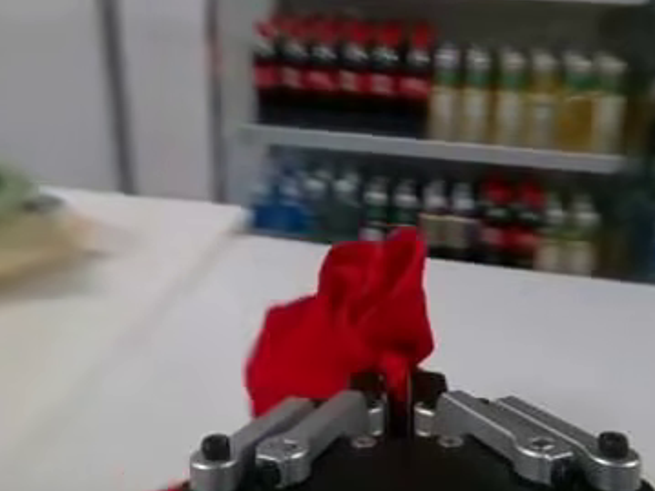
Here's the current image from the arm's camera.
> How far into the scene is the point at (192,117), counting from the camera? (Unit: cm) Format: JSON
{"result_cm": 215}
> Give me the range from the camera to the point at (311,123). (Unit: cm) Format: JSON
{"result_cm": 144}
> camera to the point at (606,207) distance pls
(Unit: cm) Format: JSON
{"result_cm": 142}
